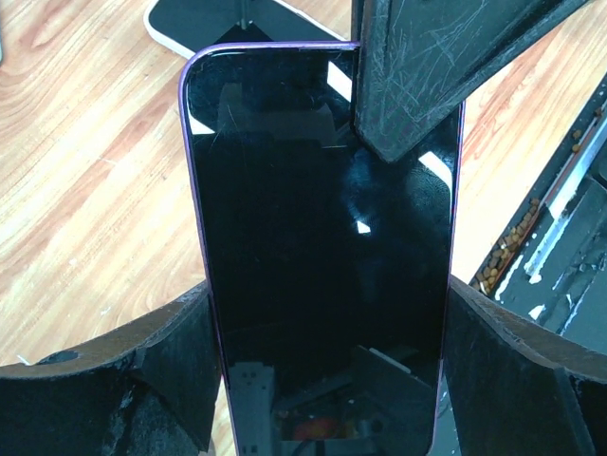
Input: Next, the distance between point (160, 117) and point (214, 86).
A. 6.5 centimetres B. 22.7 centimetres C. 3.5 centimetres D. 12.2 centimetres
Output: B.
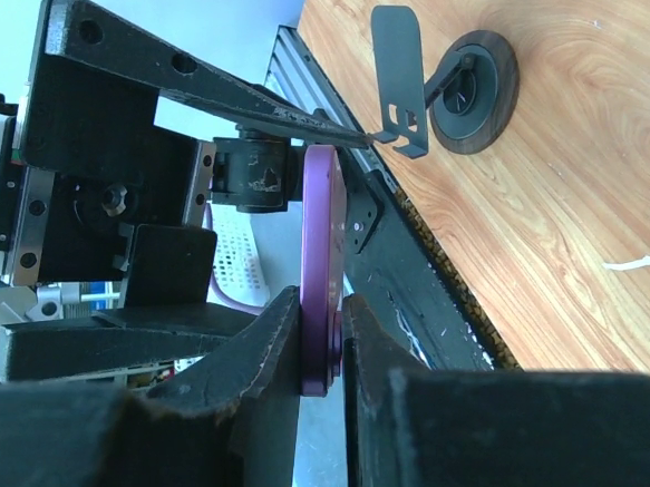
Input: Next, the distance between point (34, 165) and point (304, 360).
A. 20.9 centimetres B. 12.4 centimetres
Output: B.
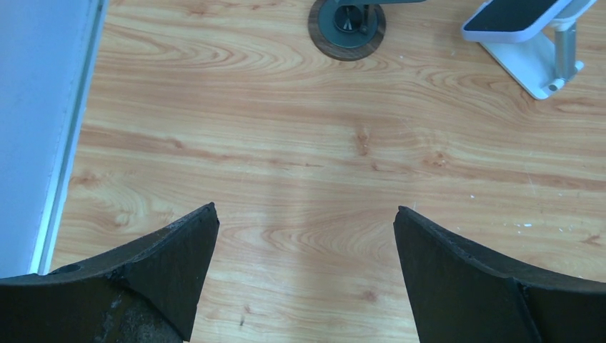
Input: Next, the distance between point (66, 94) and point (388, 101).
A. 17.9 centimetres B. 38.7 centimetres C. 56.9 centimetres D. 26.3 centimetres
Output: B.
